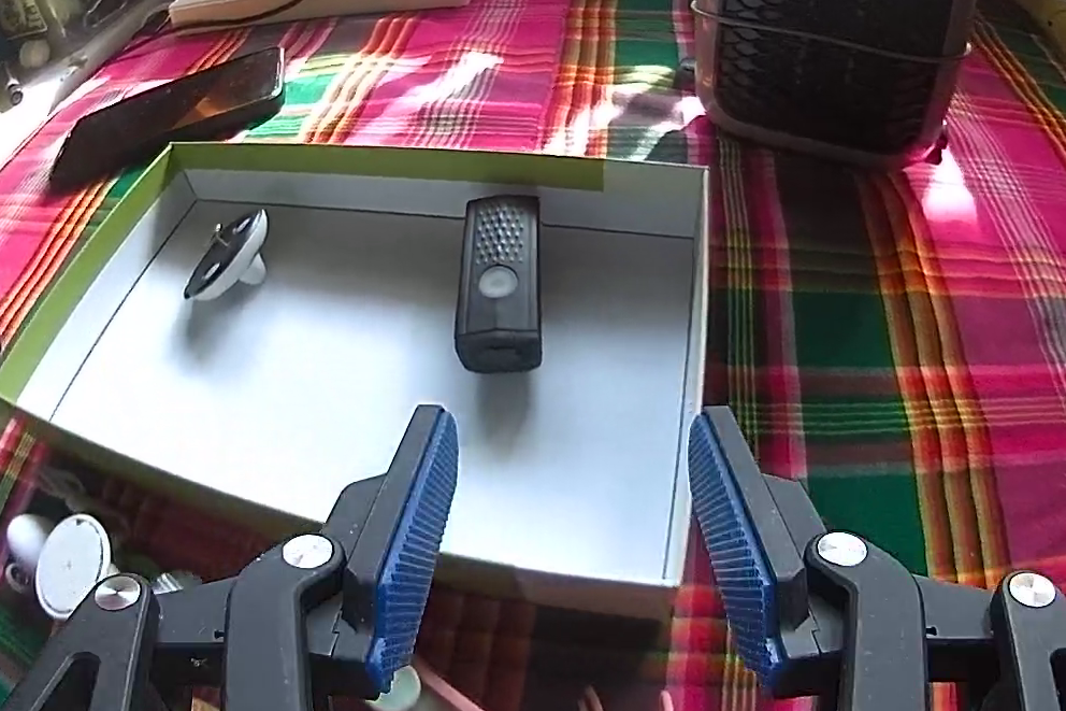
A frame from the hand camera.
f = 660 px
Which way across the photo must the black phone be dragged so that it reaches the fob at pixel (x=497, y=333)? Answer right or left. right
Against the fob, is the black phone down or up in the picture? up
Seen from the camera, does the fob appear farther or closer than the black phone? closer
